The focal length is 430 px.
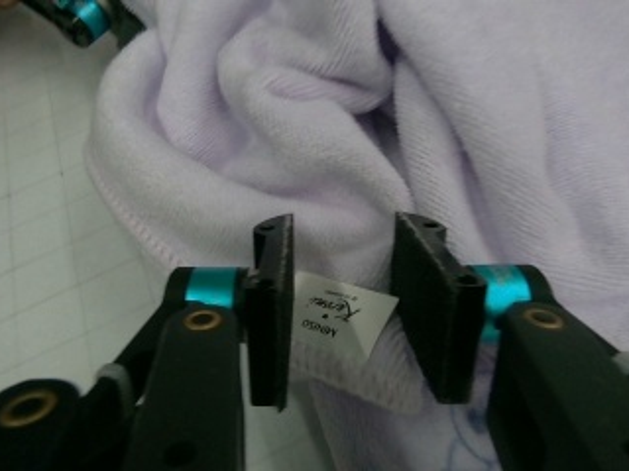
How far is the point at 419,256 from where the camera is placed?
91 mm

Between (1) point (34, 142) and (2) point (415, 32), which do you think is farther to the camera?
(1) point (34, 142)

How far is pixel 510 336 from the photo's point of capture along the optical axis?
6.8 cm

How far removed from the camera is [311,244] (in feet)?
0.397

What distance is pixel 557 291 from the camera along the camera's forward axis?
0.123 metres

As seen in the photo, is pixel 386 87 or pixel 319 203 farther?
pixel 386 87

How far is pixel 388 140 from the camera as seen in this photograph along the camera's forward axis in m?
0.156

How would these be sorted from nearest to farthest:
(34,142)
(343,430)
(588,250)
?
(343,430) → (588,250) → (34,142)

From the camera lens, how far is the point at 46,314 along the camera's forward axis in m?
0.141

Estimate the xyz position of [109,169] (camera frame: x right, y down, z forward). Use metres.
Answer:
(-0.067, -0.022, 0.137)

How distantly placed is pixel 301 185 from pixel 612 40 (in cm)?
13.8

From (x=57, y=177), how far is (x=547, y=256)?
0.183 m

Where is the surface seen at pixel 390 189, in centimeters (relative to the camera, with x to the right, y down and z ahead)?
(2.1, -1.3, 12.2)

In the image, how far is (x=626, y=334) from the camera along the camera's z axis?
115mm

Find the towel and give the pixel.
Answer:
(494, 118)

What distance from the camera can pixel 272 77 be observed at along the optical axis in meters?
0.148

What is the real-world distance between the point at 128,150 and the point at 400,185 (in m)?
0.082

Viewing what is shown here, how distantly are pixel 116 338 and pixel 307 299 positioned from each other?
0.067 meters
